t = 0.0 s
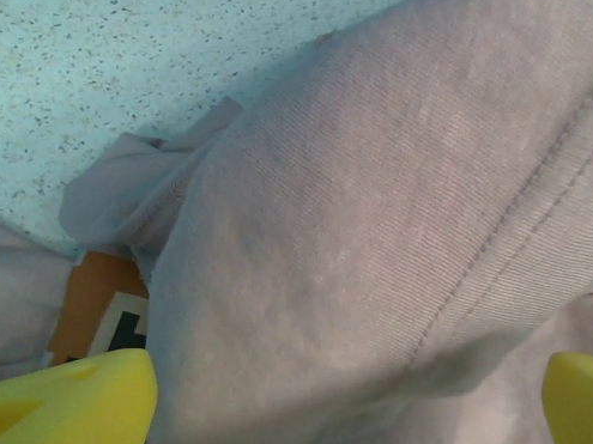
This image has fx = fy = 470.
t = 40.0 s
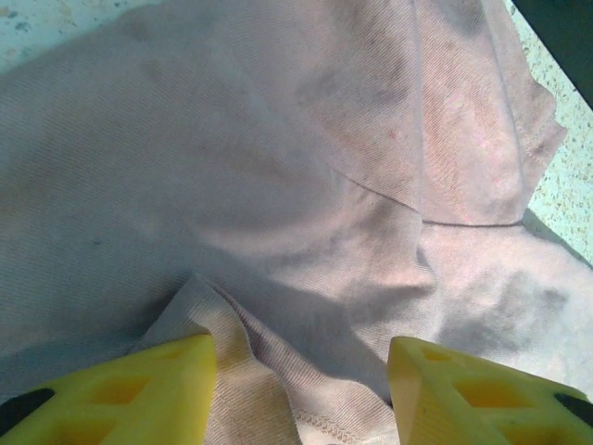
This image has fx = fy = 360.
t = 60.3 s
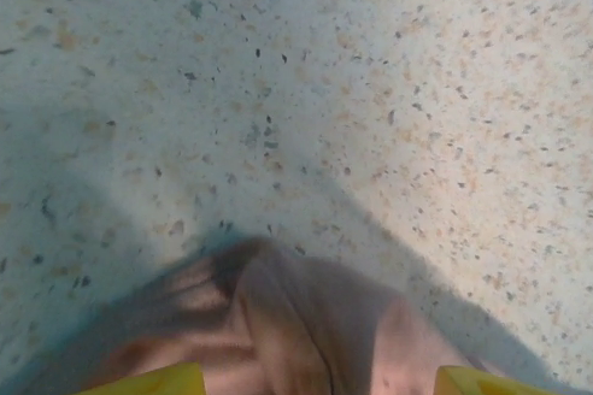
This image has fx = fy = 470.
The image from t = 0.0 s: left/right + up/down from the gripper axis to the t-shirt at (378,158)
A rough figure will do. 0 cm right / 4 cm up.
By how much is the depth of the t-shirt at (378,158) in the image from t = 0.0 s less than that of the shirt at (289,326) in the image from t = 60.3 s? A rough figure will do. 2 cm.
